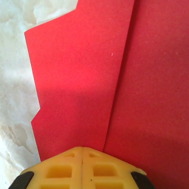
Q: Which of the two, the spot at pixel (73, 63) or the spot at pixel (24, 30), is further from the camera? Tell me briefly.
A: The spot at pixel (24, 30) lies farther out.
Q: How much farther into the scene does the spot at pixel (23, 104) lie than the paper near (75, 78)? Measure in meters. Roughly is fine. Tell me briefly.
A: 0.04 meters behind.
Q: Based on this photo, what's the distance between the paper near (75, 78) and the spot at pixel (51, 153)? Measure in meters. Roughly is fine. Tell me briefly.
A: Roughly 0.07 meters.
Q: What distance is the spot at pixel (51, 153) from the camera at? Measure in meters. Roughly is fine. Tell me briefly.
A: That's 0.12 meters.
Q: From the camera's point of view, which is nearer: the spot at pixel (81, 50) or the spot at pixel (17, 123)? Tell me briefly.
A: The spot at pixel (81, 50) is closer.
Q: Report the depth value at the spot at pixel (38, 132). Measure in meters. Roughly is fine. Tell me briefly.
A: Roughly 0.12 meters.
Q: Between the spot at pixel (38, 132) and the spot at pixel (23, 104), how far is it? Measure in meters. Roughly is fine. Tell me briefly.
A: I get 0.03 meters.
